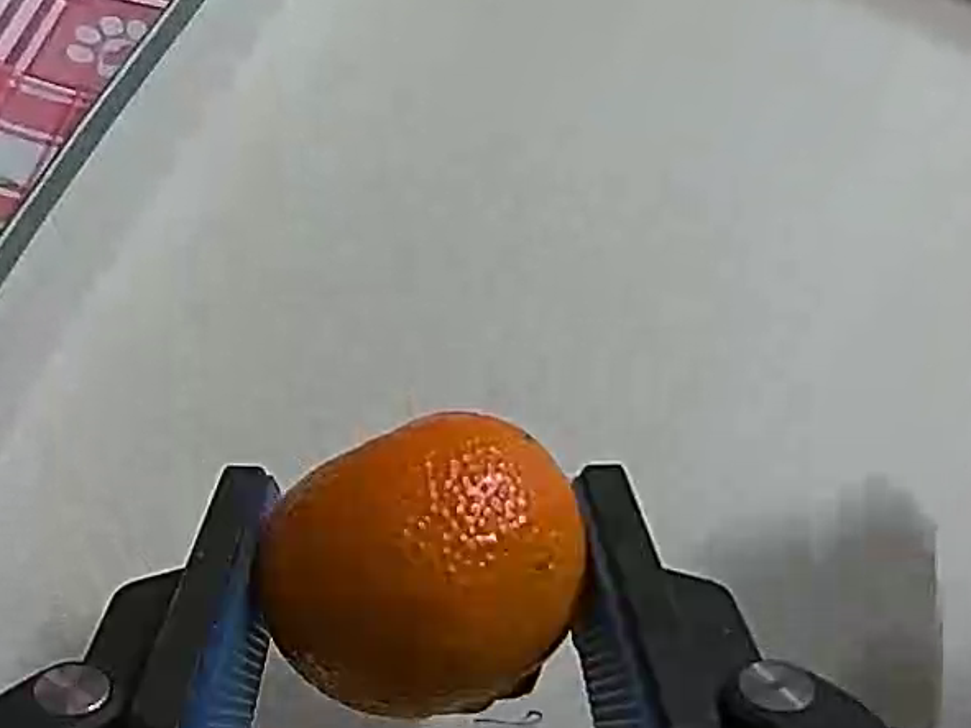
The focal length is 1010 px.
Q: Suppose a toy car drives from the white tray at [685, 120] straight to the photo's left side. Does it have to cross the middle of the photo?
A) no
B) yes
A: B) yes
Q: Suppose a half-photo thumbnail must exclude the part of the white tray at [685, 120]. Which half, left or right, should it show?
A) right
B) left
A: B) left
